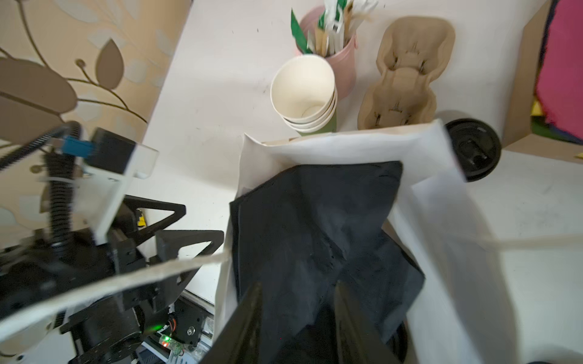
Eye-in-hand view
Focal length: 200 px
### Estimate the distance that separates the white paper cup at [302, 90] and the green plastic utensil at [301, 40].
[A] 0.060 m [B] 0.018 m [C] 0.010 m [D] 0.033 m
A

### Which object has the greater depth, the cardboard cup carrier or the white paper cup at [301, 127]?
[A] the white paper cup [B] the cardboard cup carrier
B

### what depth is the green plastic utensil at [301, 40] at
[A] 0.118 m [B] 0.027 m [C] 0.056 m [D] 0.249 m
D

